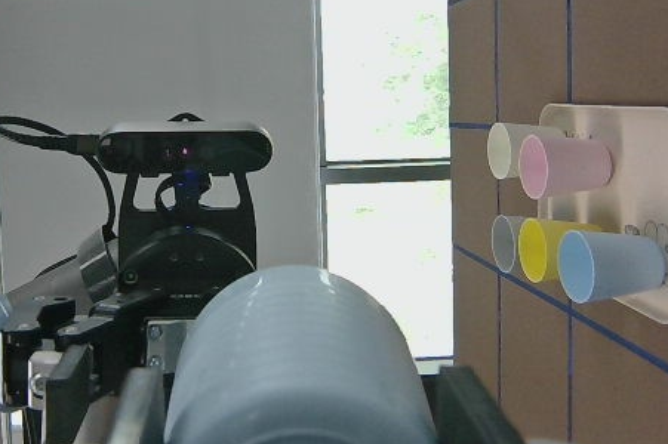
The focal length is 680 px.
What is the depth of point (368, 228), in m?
2.60
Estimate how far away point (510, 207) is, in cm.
109.1
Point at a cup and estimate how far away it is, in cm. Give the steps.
Location: (603, 267)
Endpoints: (613, 234), (613, 296)
Size in pixels = 296 - 234 = 62 px
Physical size ≈ 6.3 cm
Depth = focal length × physical size / size in pixels = 680 × 6.3 / 62 = 69.1 cm
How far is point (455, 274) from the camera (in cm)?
138.0
